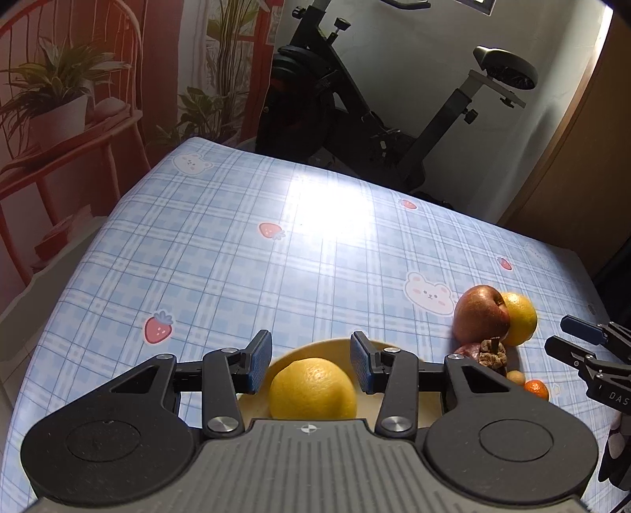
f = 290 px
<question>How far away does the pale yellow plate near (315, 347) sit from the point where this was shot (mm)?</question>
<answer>201 millimeters</answer>
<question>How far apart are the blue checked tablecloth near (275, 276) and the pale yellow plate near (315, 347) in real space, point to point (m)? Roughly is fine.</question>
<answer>0.09 meters</answer>
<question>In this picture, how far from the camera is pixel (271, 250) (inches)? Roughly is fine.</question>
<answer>11 inches</answer>
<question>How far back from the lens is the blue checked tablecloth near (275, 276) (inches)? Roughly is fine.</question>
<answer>11 inches</answer>
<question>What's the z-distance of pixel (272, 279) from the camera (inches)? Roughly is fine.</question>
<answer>10 inches</answer>
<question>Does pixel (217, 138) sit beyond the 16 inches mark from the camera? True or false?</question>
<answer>True</answer>
